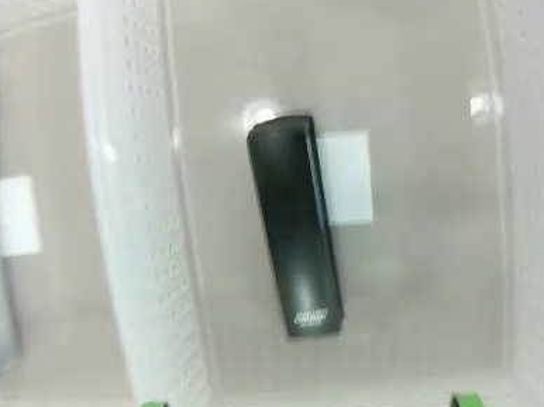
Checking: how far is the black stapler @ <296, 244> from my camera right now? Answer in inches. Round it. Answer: The depth is 10 in.
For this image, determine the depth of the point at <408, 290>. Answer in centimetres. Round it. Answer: Close to 28 cm.
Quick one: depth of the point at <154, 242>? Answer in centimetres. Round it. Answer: Its depth is about 25 cm.
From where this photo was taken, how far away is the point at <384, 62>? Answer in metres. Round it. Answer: I'd estimate 0.27 m.
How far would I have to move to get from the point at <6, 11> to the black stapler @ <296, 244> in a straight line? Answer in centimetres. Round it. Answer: Somewhere around 23 cm.
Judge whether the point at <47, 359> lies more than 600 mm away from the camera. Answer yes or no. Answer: no
